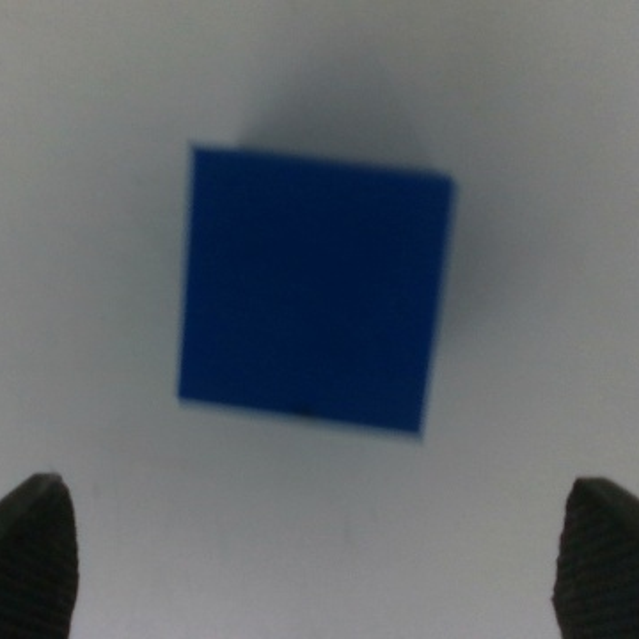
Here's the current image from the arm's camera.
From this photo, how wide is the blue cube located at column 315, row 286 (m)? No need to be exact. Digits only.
0.05

